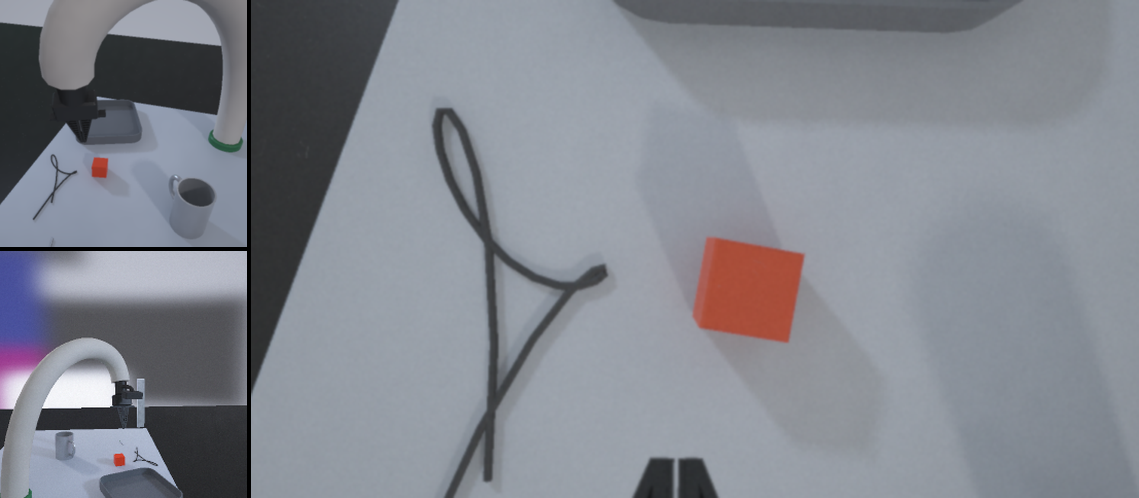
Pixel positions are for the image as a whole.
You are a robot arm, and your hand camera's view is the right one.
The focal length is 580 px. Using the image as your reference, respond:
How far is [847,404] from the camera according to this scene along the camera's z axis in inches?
9.71

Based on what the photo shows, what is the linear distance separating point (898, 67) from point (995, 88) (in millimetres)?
44

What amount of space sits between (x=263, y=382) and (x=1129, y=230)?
1.199 ft

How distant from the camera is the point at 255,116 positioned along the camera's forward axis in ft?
3.303

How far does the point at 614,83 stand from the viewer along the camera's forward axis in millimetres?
235

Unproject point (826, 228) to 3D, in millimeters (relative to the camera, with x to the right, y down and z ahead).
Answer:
(55, -9, 244)

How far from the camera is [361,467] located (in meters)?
0.230

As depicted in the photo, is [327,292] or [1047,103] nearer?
[327,292]

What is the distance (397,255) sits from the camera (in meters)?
0.229

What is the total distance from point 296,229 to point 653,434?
3.414 ft

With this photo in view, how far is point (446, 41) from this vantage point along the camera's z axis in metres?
0.229

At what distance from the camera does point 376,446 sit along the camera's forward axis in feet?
0.754

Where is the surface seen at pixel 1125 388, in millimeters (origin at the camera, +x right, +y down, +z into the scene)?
(191, 63, 258)

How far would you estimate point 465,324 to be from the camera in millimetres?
232

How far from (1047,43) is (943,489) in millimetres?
198

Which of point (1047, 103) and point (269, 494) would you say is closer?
point (269, 494)

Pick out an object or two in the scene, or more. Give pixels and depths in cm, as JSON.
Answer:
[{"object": "cube", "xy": [748, 290], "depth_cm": 20.8}]

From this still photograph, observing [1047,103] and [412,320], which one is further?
[1047,103]
